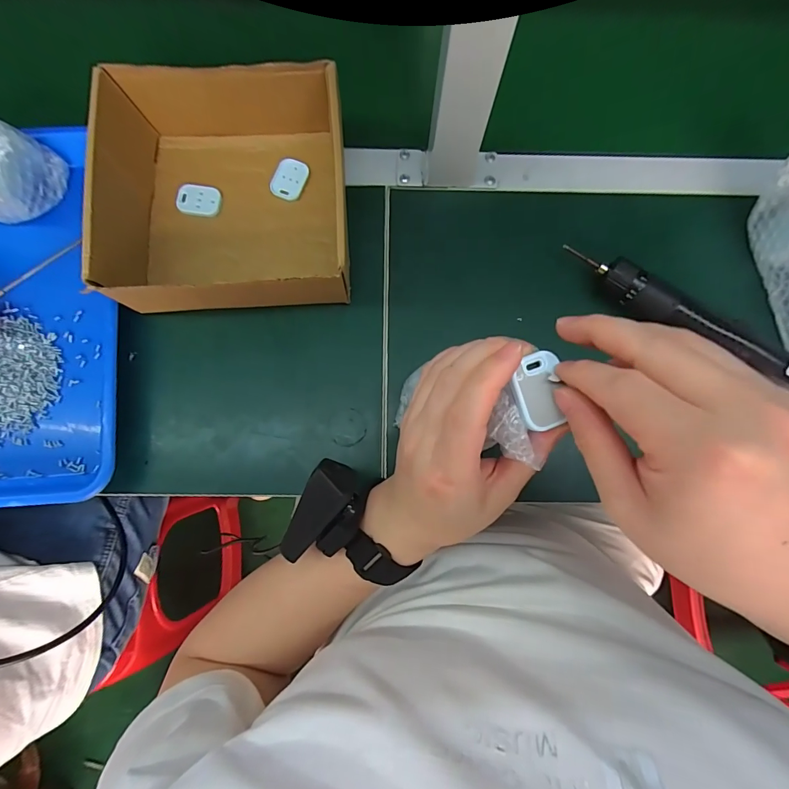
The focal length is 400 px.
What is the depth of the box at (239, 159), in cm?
34.4
